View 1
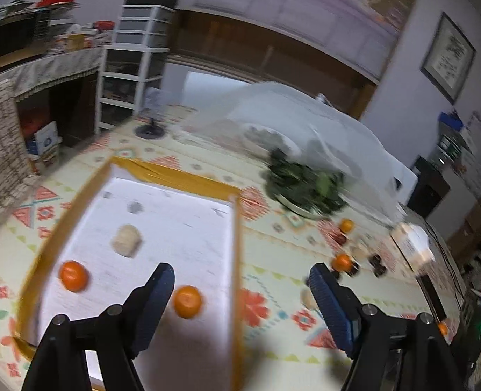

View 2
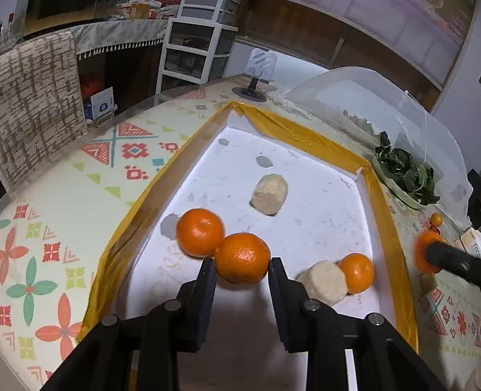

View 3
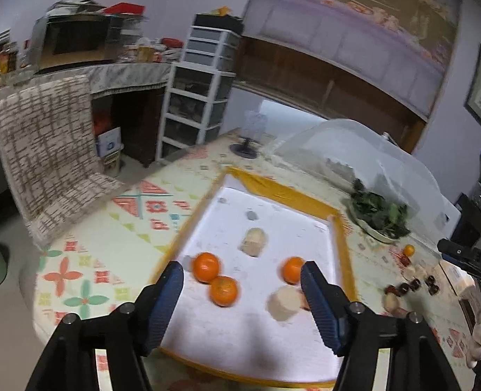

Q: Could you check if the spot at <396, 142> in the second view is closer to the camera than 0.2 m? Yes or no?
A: no
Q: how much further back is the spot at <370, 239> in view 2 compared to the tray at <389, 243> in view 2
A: It's 0.034 m farther away.
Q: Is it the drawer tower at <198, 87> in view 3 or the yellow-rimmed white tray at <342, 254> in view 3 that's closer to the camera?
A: It looks like the yellow-rimmed white tray is nearer.
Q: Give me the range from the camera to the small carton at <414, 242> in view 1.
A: Approximately 0.432 m.
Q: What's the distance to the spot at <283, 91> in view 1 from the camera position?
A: Approximately 0.549 m.
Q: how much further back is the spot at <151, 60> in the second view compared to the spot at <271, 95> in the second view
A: Close to 0.726 m.
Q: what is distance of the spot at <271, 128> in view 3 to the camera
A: Its depth is about 1.001 m.
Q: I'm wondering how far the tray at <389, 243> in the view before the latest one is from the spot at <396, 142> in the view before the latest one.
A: Close to 0.451 m.
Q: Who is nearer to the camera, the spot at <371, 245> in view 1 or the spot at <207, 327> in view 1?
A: The spot at <207, 327> in view 1 sits closer.
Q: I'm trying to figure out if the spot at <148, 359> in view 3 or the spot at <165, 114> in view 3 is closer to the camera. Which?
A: The spot at <148, 359> in view 3 is in front.
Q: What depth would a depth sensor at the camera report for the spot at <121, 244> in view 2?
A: That's 0.109 m.
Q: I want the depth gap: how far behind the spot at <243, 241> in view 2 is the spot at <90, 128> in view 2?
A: Depth difference is 0.942 m.
